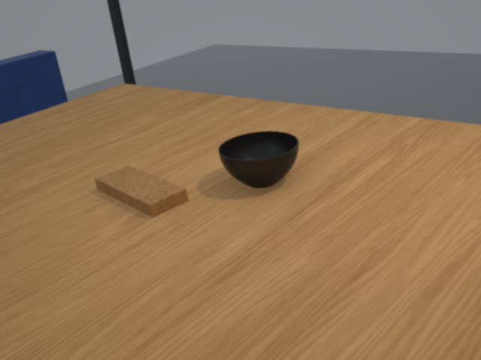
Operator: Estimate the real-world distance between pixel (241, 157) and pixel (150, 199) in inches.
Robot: 5.3
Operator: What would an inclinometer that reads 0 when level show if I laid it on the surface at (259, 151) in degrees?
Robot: 60
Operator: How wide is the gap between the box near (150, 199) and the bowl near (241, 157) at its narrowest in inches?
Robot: 2.0
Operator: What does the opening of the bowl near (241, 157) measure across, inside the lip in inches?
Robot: 3.7
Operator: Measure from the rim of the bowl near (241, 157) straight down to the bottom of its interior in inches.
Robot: 1.7
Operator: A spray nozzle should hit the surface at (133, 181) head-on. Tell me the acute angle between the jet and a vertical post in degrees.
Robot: 0
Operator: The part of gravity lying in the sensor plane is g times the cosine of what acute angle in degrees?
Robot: 24
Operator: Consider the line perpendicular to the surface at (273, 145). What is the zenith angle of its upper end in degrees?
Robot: 69
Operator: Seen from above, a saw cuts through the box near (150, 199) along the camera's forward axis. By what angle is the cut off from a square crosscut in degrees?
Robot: 48
